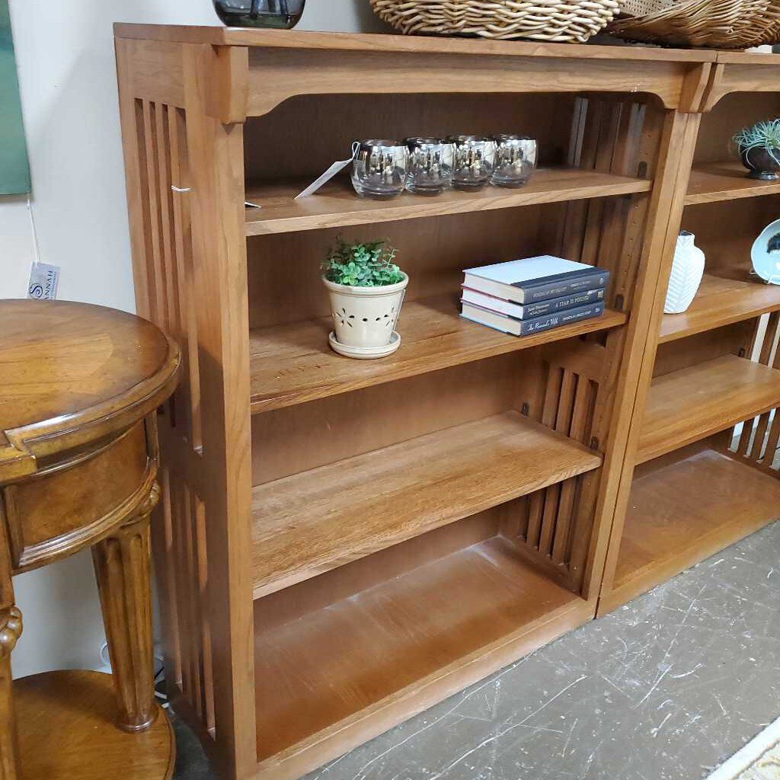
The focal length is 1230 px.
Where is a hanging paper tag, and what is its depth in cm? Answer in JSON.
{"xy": [328, 174], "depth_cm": 182.3}
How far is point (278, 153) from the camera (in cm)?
198.4
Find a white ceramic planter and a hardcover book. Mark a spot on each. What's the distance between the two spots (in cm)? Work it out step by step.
White ceramic planter: pixel (366, 316), depth ≈ 193.1 cm
Hardcover book: pixel (535, 279), depth ≈ 209.4 cm
Offset across the image ≈ 29.5 cm
Depth offset = 209.4 − 193.1 = 16.3 cm
Total distance = √(offset across the image² + depth offset²) = √(29.5² + 16.3²) = 33.7 cm
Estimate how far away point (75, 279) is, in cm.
192.7
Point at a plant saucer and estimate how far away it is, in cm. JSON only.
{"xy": [365, 350], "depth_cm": 195.1}
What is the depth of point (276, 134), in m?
1.972
